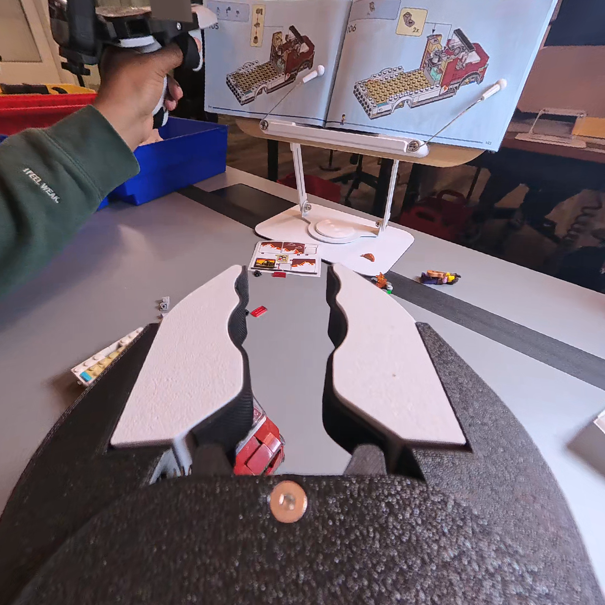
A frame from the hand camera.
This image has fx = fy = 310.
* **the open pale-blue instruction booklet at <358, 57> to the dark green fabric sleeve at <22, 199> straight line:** 361 millimeters
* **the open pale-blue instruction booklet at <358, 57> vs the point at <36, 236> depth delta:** 45 millimeters
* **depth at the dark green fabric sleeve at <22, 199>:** 258 millimeters
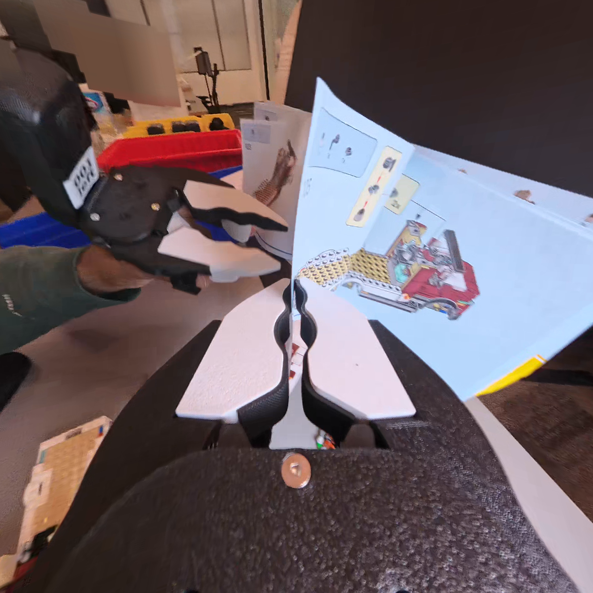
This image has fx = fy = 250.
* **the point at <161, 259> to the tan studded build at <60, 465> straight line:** 269 millimeters
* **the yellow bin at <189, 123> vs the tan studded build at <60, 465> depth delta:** 627 millimeters
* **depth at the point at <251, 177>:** 331 millimeters
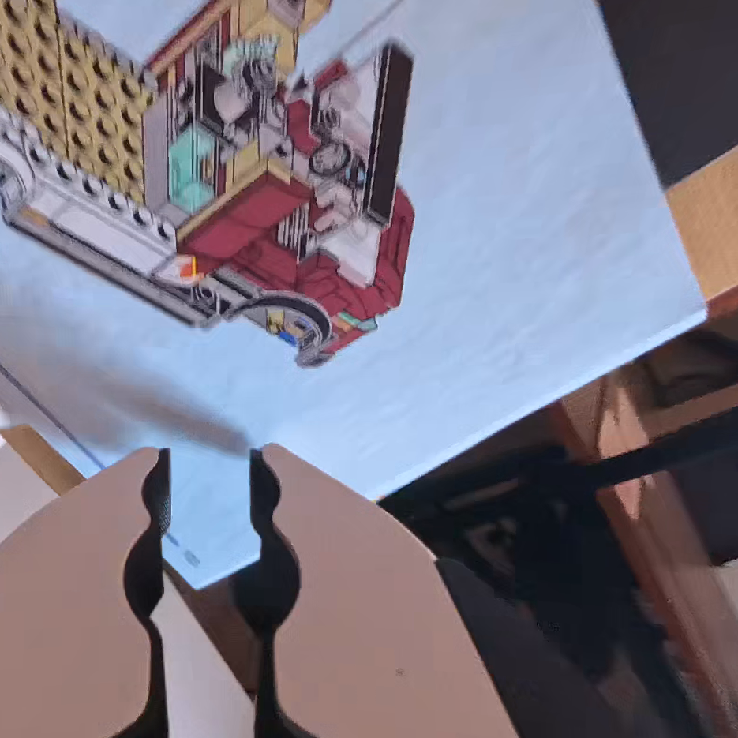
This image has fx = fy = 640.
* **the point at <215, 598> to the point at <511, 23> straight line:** 424 millimeters
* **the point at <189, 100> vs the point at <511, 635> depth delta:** 35 millimeters
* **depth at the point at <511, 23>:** 128 millimeters
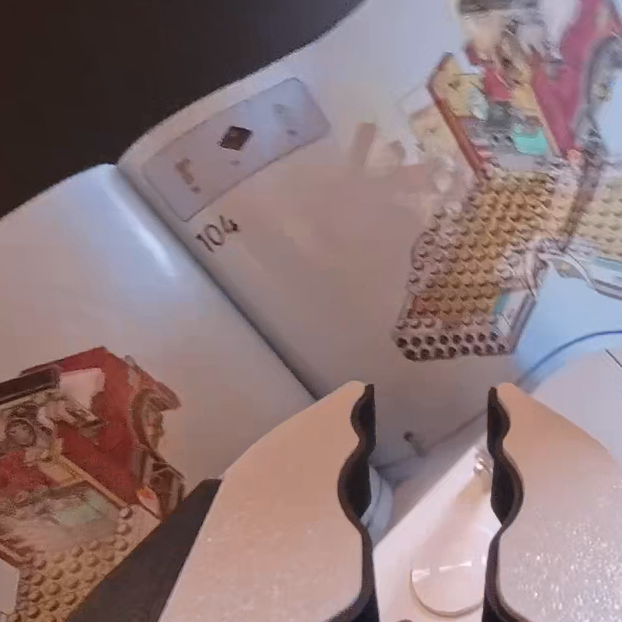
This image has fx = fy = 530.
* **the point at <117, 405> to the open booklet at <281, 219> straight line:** 72 millimeters
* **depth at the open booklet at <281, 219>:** 176 millimeters
